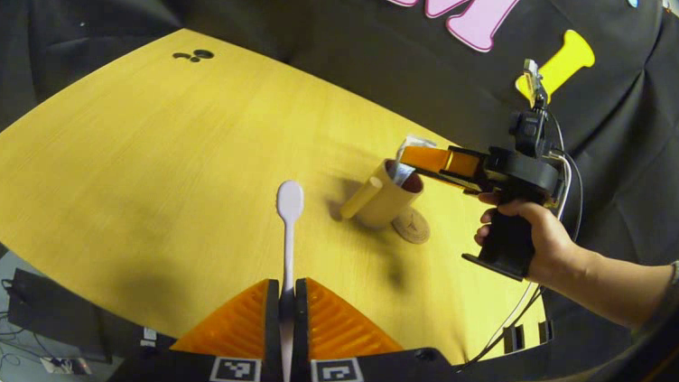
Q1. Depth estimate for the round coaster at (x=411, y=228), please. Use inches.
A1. approx. 20 inches

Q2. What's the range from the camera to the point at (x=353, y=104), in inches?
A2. approx. 29 inches

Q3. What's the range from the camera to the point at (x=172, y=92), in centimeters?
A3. approx. 43 centimeters

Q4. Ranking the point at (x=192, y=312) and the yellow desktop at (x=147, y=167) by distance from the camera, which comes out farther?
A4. the yellow desktop at (x=147, y=167)

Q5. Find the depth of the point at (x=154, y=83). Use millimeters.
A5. approx. 419 millimeters

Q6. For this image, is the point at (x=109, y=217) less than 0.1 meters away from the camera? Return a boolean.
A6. false

